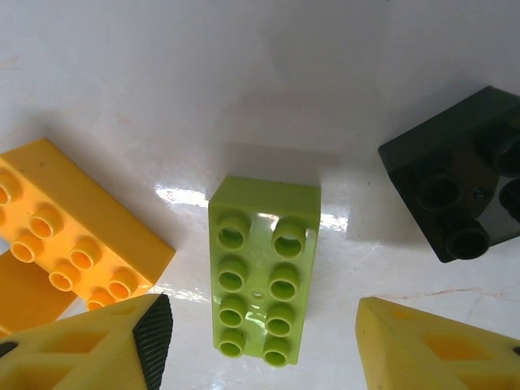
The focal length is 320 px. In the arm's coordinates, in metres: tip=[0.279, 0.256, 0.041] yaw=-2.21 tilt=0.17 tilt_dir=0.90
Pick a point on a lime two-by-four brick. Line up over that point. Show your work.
Lime two-by-four brick: pixel (261, 279)
Spot straight below the gripper: (266, 291)
Offset right in the image ≈ -0.002 m
Offset up in the image ≈ 0.003 m
Image right, in the arm's axes = (cos(yaw), sin(yaw)) = (cos(-2.21), sin(-2.21)) = (-0.597, -0.803)
Image up, in the arm's axes = (-sin(yaw), cos(yaw)) = (0.803, -0.597)
Move = offset right × image right + offset up × image up = -0.002 × (-0.597, -0.803) + 0.003 × (0.803, -0.597) = (0.004, 0.000) m
Goal = tip + move = (0.279, 0.256) + (0.004, 0.000) = (0.283, 0.256) m
Length of the move = √(0.004² + 0.000²) = 0.004 m
Lined up already (within 0.02 m)? 0.004 < 0.02, so yes
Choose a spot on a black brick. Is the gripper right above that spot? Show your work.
Black brick: pixel (455, 175)
Spot straight below the gripper: (266, 291)
Offset right in the image ≈ 0.044 m
Offset up in the image ≈ 0.043 m
Image right, in the arm's axes = (cos(yaw), sin(yaw)) = (cos(-2.21), sin(-2.21)) = (-0.597, -0.803)
Image up, in the arm's axes = (-sin(yaw), cos(yaw)) = (0.803, -0.597)
Move = offset right × image right + offset up × image up = 0.044 × (-0.597, -0.803) + 0.043 × (0.803, -0.597) = (0.008, -0.061) m
Goal = tip + move = (0.279, 0.256) + (0.008, -0.061) = (0.287, 0.195) m
Length of the move = √(0.008² + (-0.061)²) = 0.062 m
Lined up (within 0.02 m)? 0.062 ≥ 0.02, so no
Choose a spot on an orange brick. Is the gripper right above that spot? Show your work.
Orange brick: pixel (81, 236)
Spot straight below the gripper: (266, 291)
Offset right in the image ≈ -0.062 m
Offset up in the image ≈ 0.013 m
Image right, in the arm's axes = (cos(yaw), sin(yaw)) = (cos(-2.21), sin(-2.21)) = (-0.597, -0.803)
Image up, in the arm's axes = (-sin(yaw), cos(yaw)) = (0.803, -0.597)
Move = offset right × image right + offset up × image up = -0.062 × (-0.597, -0.803) + 0.013 × (0.803, -0.597) = (0.047, 0.042) m
Goal = tip + move = (0.279, 0.256) + (0.047, 0.042) = (0.326, 0.298) m
Length of the move = √(0.047² + 0.042²) = 0.063 m
Lined up (within 0.02 m)? 0.063 ≥ 0.02, so no
